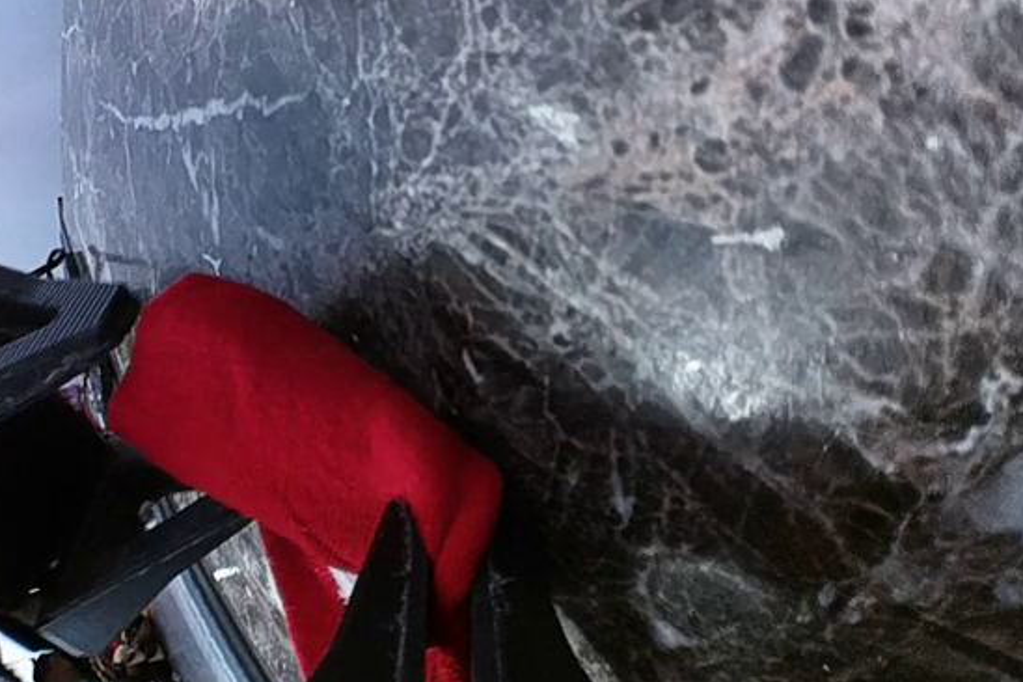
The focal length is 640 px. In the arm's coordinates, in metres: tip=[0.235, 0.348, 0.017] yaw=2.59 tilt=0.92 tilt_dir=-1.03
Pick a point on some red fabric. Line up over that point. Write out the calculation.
Red fabric: at (237, 397)
Where the gripper would land: (493, 555)
Gap right in the image: about -0.026 m
Gap up in the image: about 0.030 m
Image right, in the arm's axes = (cos(yaw), sin(yaw)) = (cos(2.59), sin(2.59)) = (-0.852, 0.524)
Image up, in the arm's axes = (-sin(yaw), cos(yaw)) = (-0.524, -0.852)
Move = gap right * image right + gap up * image up = -0.026 * (-0.852, 0.524) + 0.030 * (-0.524, -0.852) = (0.006, -0.039) m
Goal = tip + move = (0.235, 0.348) + (0.006, -0.039) = (0.241, 0.309) m
Distance to move = sqrt(0.006^2 + (-0.039)^2) = 0.039 m
Lined up before moving (within 0.02 m)? 0.039 >= 0.02, so no
